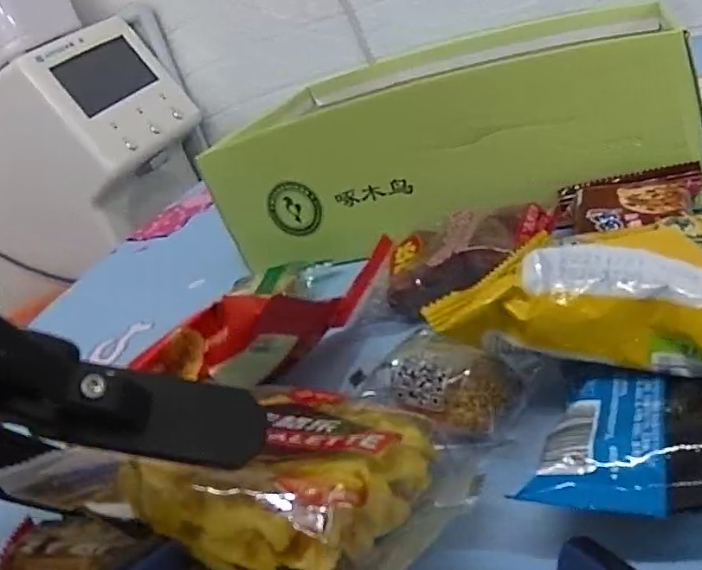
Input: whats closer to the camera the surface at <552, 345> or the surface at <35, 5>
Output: surface at <552, 345>
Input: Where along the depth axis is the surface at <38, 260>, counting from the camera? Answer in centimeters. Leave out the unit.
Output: 92.4
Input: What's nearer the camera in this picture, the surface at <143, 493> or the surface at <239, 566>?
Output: surface at <239, 566>
